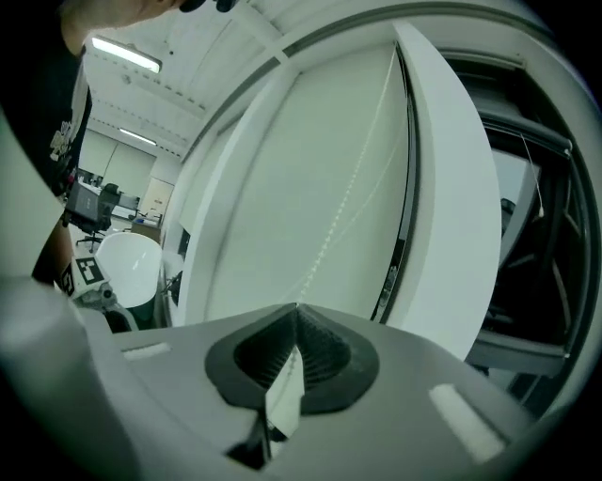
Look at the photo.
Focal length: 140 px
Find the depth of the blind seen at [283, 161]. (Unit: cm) 52.4 centimetres
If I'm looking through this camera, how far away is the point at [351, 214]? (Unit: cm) 33.6 centimetres
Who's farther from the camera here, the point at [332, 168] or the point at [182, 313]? the point at [182, 313]
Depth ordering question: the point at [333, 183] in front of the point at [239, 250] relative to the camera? yep
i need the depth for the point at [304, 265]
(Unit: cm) 37.7 centimetres
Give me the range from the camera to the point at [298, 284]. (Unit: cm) 37.3 centimetres
